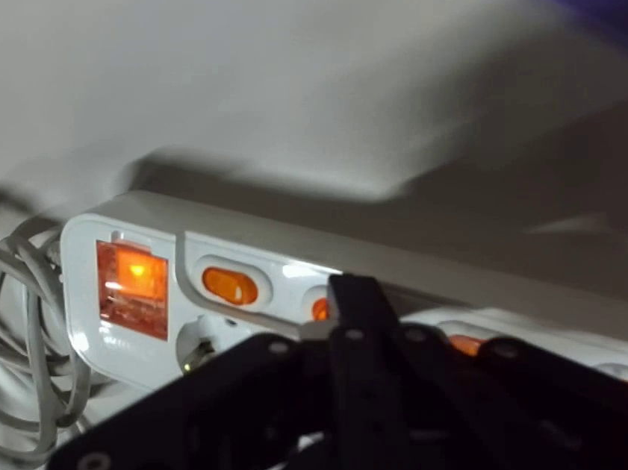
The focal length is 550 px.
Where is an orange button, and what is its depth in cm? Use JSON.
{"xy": [228, 283], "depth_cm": 19.0}
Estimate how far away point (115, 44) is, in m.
0.23
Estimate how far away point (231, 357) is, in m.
0.12
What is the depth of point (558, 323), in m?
0.15
